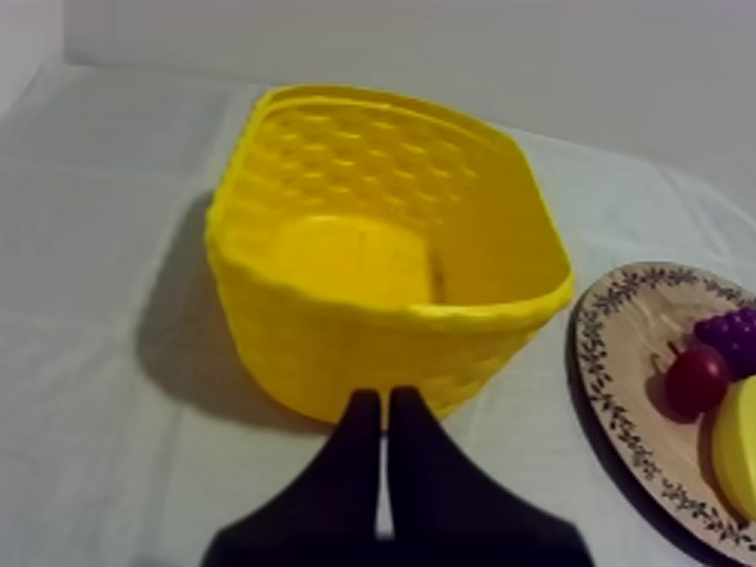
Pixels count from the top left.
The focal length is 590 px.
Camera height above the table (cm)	28.1
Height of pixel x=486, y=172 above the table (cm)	7.8
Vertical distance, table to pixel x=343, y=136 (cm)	7.3
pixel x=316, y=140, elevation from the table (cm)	6.9
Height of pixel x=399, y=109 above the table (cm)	10.1
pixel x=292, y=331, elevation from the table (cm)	8.3
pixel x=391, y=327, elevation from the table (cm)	10.3
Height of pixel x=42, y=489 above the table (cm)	0.0
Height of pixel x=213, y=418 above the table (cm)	0.0
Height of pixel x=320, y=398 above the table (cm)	3.1
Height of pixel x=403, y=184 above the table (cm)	4.0
